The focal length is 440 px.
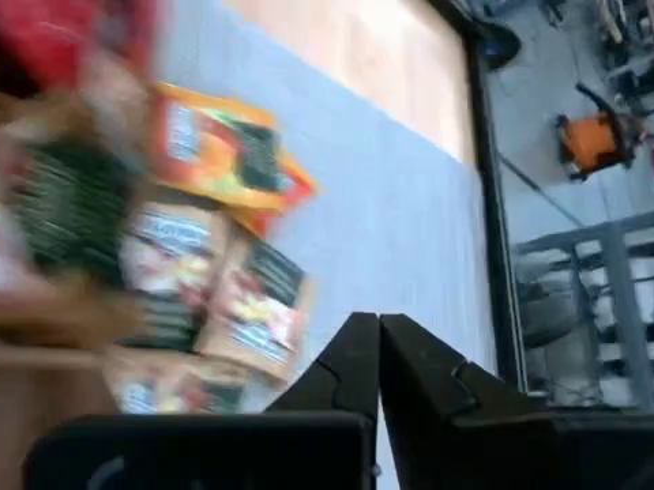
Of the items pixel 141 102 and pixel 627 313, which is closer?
pixel 141 102

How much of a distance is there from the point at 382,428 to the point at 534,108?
370.4 centimetres

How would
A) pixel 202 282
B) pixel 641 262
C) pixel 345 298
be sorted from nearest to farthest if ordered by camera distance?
1. pixel 202 282
2. pixel 345 298
3. pixel 641 262

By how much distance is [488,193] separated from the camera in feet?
1.535

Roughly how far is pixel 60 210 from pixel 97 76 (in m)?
0.068

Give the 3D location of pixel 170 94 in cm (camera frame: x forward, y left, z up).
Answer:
(22.4, 7.9, 7.6)

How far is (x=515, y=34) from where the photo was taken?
54.3cm

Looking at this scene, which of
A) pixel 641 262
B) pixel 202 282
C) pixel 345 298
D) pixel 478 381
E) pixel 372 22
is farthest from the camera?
pixel 641 262

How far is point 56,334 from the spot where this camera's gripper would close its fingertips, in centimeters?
13.1

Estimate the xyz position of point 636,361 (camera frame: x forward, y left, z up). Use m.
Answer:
(2.071, -1.490, -0.560)

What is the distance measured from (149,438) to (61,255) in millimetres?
161

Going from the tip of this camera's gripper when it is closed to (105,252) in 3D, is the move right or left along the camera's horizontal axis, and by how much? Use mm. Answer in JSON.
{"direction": "left", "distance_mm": 103}

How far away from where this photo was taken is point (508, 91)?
3.089 meters

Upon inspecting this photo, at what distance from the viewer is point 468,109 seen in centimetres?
50.3

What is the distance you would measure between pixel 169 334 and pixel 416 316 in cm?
20.0

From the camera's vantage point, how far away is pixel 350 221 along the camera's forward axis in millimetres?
311

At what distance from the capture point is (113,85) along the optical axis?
204mm

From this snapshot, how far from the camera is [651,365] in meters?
2.038

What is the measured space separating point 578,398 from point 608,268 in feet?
2.266

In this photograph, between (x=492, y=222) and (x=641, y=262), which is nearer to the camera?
(x=492, y=222)

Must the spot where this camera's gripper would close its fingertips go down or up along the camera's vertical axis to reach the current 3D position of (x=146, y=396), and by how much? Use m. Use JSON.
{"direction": "down", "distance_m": 0.046}

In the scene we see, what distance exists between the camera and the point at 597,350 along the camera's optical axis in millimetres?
2483

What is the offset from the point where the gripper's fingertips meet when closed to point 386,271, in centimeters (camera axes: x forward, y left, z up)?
(21.7, -3.2, -0.1)

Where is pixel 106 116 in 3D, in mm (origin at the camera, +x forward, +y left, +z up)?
(197, 98, 58)

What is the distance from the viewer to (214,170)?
0.226m
